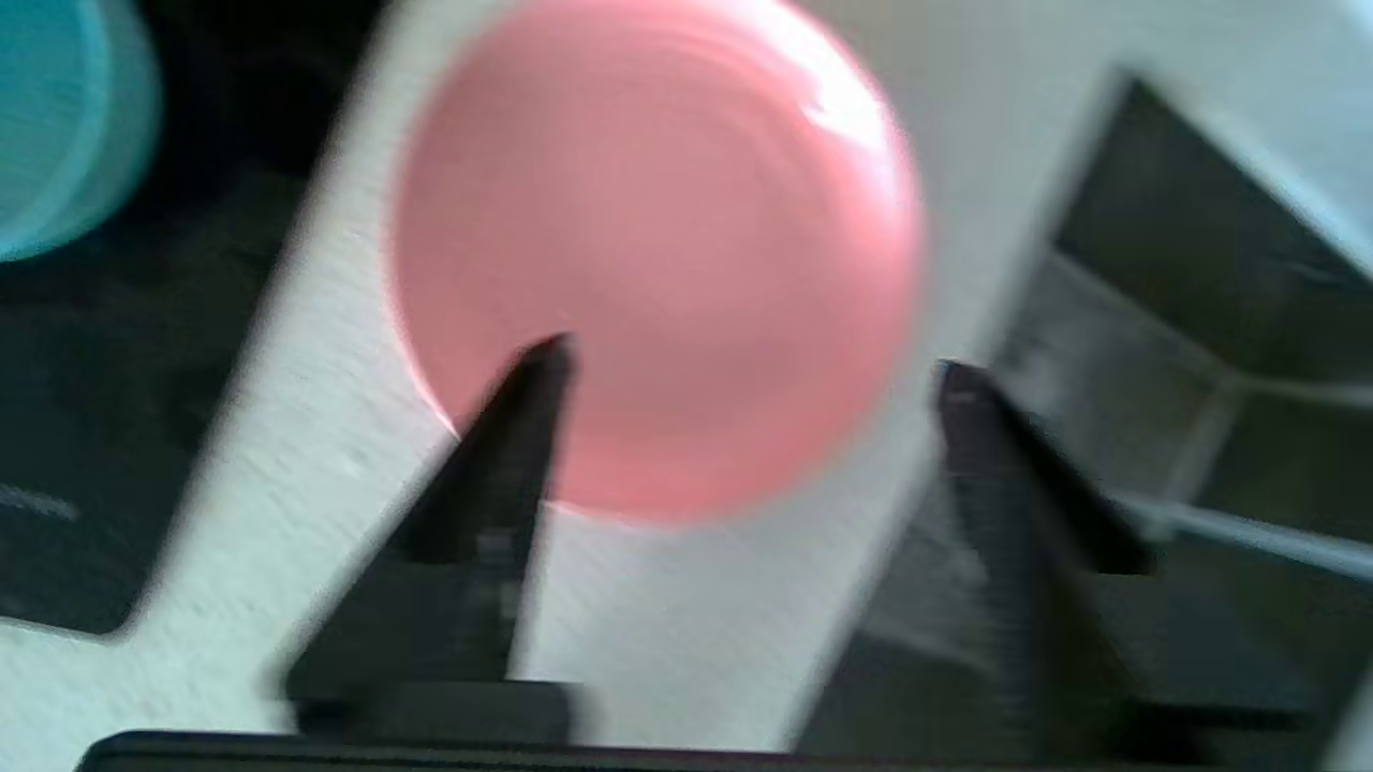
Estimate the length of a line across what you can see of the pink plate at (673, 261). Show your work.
Physical size ≈ 20.5 cm
Endpoints: (394, 261), (917, 261)
Apparent size = 917 − 394 = 523 px
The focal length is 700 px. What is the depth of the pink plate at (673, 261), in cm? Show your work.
Depth = focal length × physical size / apparent size = 700 × 20.5 / 523 = 27.4 cm
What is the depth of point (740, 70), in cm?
26.6
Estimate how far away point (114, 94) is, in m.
0.175
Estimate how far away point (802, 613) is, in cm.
33.1
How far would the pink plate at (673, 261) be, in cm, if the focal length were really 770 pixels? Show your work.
Depth = focal length × physical size / apparent size = 770 × 20.5 / 523 = 30.2 cm
